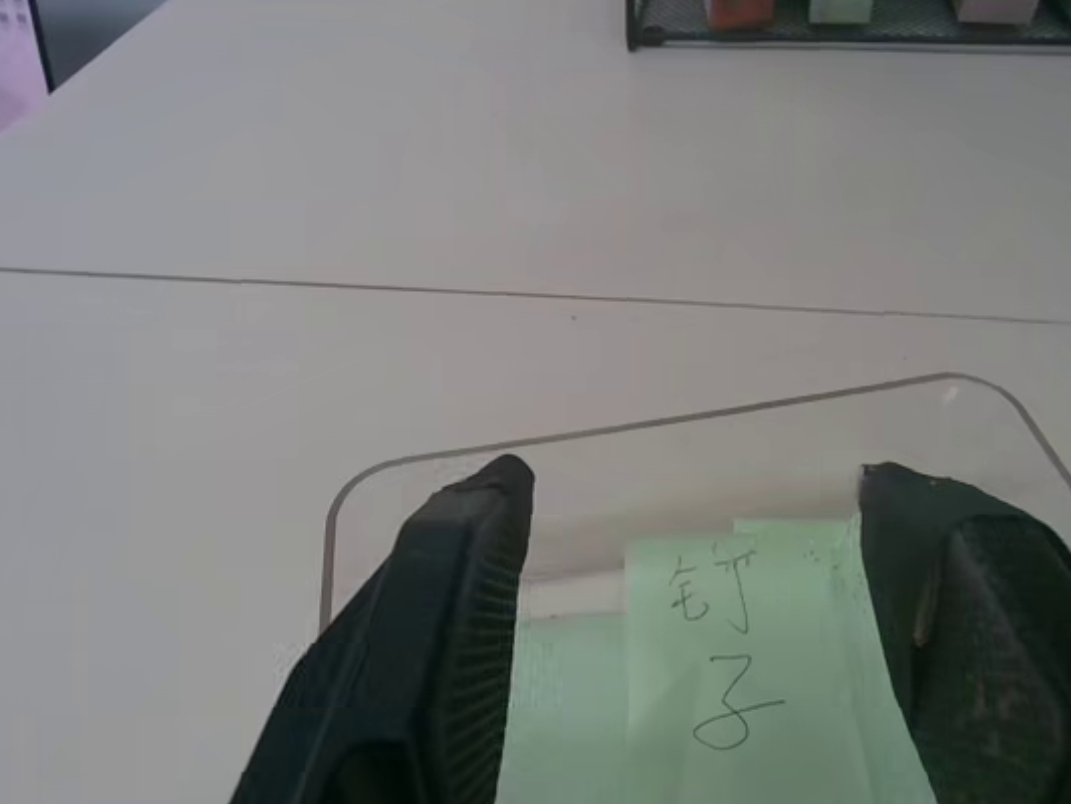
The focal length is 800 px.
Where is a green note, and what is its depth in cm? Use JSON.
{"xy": [750, 778], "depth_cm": 17.1}
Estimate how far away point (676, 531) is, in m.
0.212
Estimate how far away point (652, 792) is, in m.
0.170
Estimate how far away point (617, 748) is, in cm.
17.6
